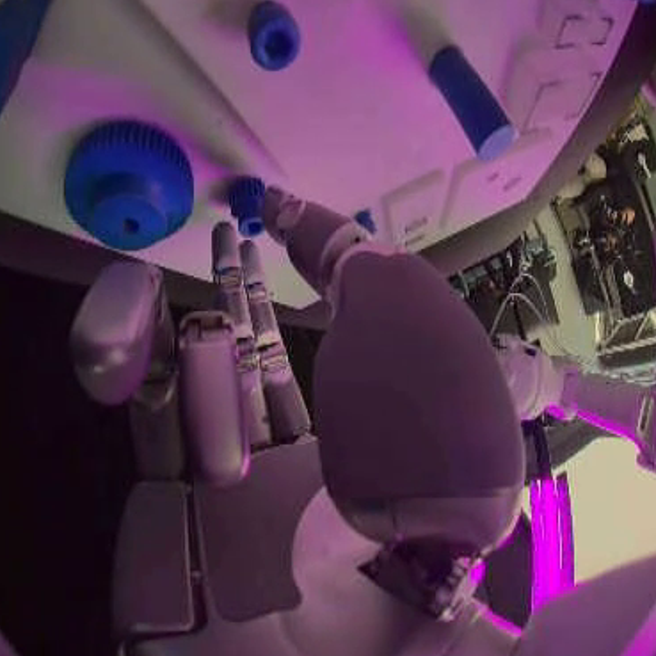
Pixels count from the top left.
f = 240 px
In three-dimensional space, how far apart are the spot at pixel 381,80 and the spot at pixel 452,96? Around 1.1 inches, point to point.
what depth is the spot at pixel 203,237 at I'd estimate 5.5 inches.
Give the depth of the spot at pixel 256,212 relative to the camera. The spot at pixel 256,212 sits about 4.2 inches away.
